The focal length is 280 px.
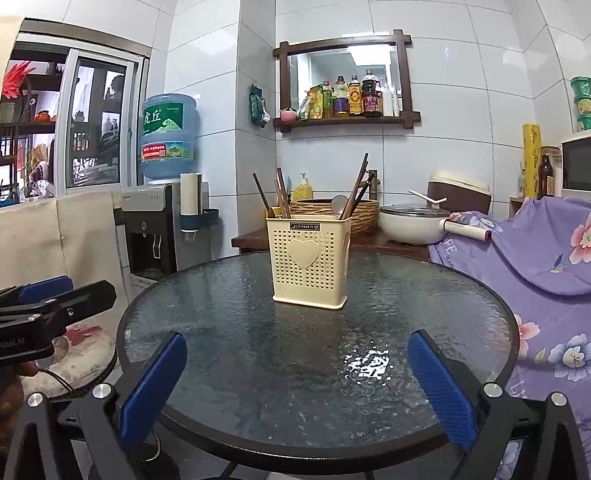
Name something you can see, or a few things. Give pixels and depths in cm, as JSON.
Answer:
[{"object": "holder", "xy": [308, 265], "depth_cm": 46.7}]

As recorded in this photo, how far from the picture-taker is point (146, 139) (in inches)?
39.99

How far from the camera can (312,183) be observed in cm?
146.6

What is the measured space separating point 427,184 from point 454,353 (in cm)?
112.8

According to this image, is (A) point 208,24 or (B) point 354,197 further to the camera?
(A) point 208,24

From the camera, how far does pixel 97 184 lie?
103.2 cm

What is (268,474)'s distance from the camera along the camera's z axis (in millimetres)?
688

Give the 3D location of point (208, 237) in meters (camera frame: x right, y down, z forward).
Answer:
(-0.408, -0.015, 1.254)

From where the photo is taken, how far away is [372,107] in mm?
1159

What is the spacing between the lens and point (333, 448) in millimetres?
183

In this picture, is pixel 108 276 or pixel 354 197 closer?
pixel 354 197

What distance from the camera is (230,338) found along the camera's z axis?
37.8cm

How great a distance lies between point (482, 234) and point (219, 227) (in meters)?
1.083

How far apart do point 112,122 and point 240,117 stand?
2.187ft

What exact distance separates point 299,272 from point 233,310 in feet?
0.451

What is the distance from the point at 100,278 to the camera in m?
1.006

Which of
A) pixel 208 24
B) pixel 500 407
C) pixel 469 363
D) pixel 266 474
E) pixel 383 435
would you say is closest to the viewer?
pixel 500 407

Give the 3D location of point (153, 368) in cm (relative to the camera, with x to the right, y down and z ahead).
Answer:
(-5.2, 4.7, 8.3)
